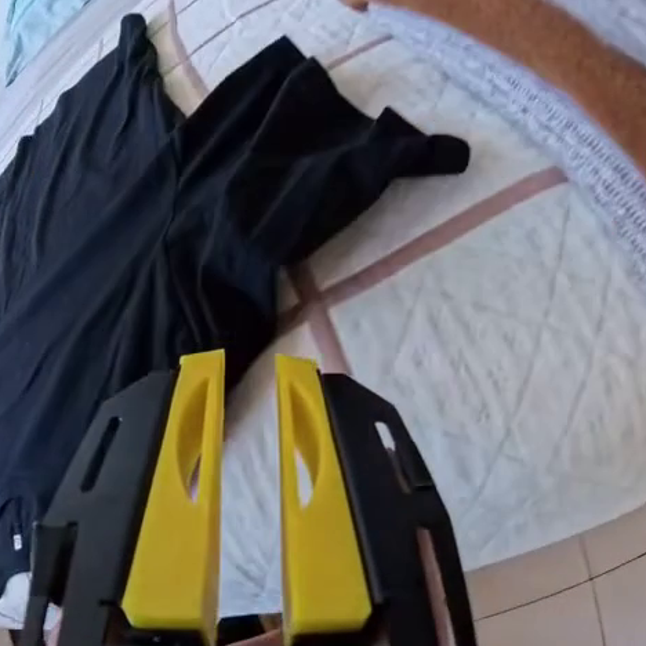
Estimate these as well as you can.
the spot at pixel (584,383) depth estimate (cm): 16
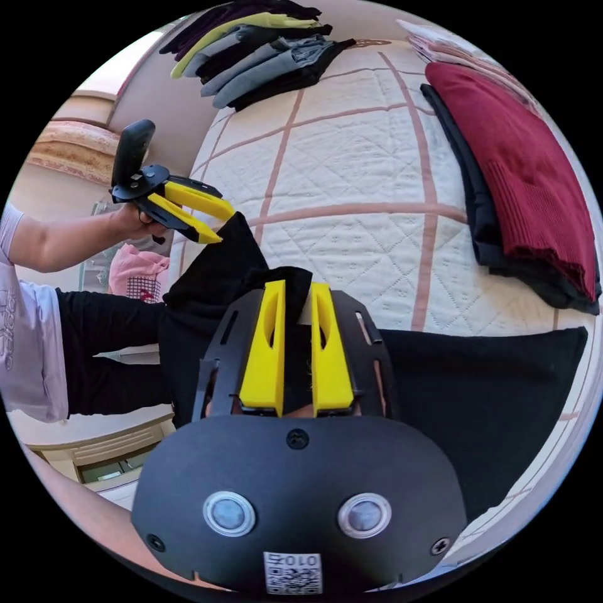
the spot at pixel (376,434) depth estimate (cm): 5
